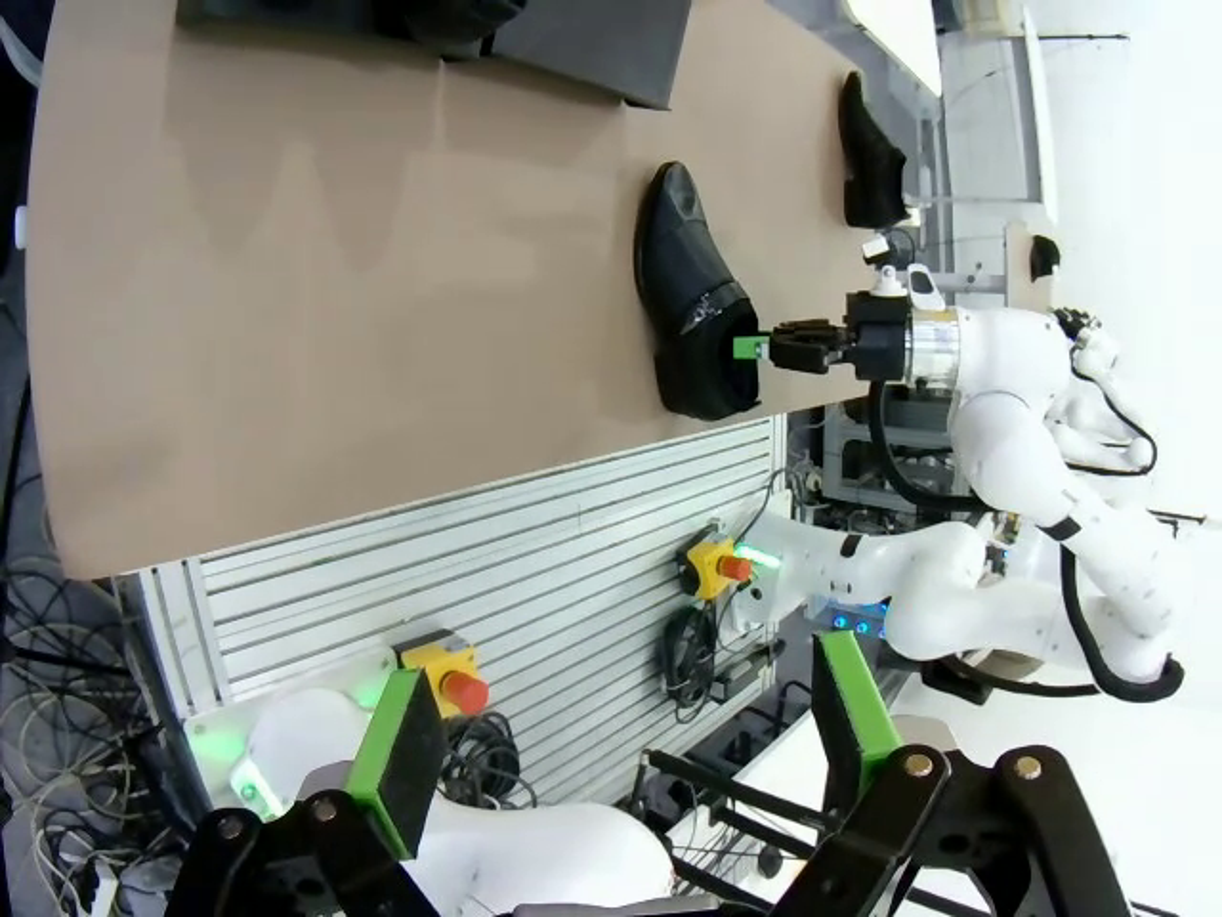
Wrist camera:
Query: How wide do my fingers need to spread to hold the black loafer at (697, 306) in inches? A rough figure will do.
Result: 4
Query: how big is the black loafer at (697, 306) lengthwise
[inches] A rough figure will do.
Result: 11
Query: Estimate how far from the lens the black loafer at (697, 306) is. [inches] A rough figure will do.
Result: 27
